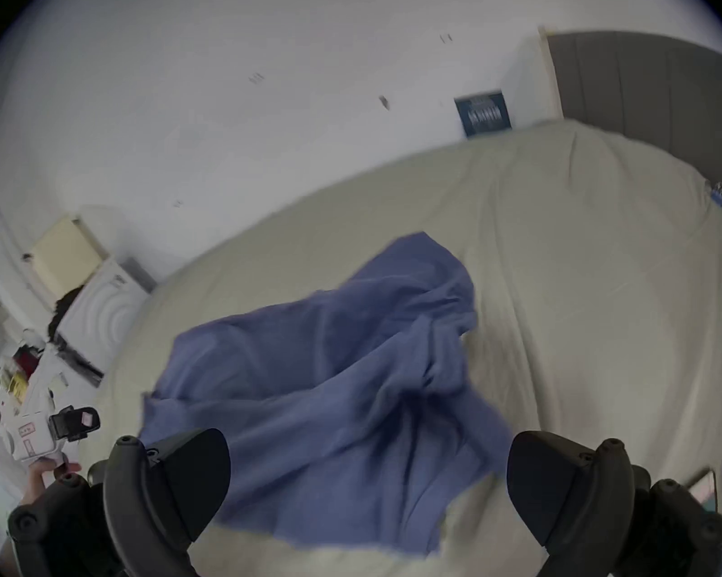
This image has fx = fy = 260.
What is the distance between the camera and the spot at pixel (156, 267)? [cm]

Looks like 124.0 centimetres.

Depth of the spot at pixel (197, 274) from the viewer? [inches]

Roughly 32.8 inches from the viewpoint.

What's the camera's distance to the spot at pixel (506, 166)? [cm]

It's 42.3 centimetres away.

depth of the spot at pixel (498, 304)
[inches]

It's 9.3 inches away.

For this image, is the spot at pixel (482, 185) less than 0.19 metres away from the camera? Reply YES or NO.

NO.

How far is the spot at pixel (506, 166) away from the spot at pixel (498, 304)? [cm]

I'd say 35.4 centimetres.

